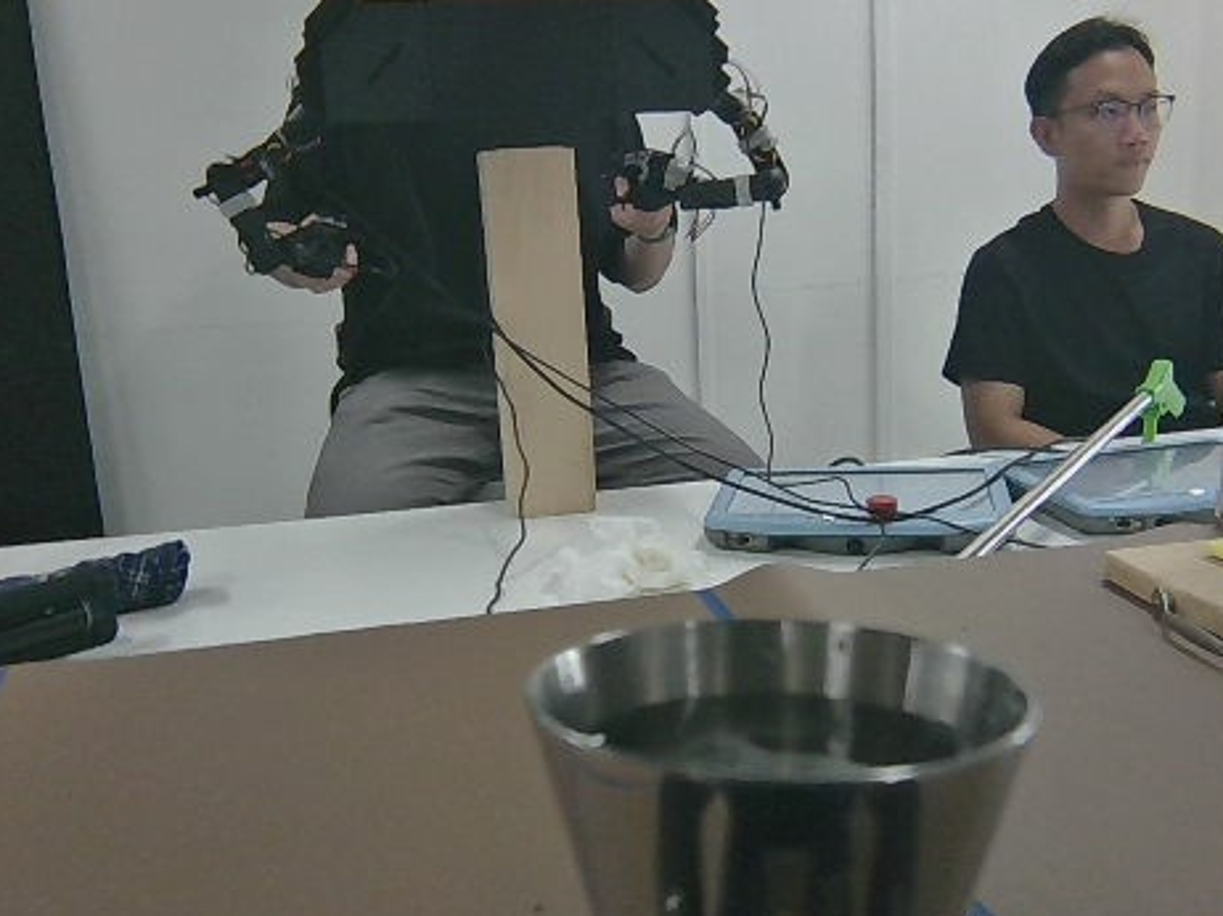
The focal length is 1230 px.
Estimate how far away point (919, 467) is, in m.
1.354
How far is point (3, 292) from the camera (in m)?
2.226
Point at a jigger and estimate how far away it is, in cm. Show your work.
Location: (776, 848)
Edge pixels: (575, 859), (986, 859)
Size in the image = 986 − 575 = 411 px
Actual size ≈ 4.8 cm
Distance = focal length × actual size / size in the image = 1230 × 4.8 / 411 = 14.4 cm
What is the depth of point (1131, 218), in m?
1.959
